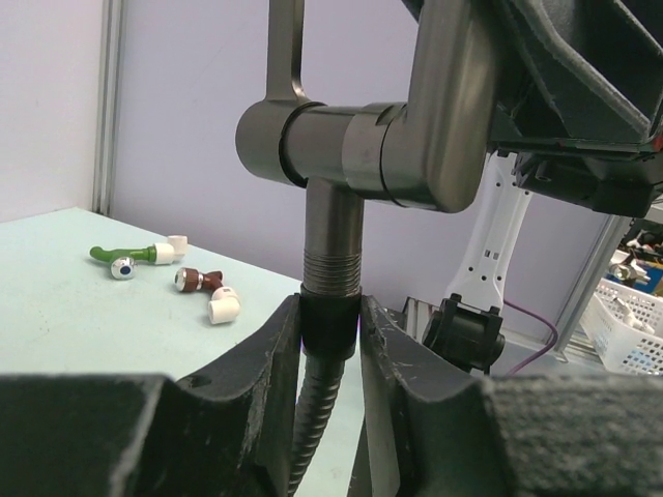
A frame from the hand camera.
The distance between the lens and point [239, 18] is 0.754 m.
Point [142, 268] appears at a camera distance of 0.685 m.
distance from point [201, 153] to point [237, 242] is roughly 0.204 m
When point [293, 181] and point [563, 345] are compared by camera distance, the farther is point [563, 345].
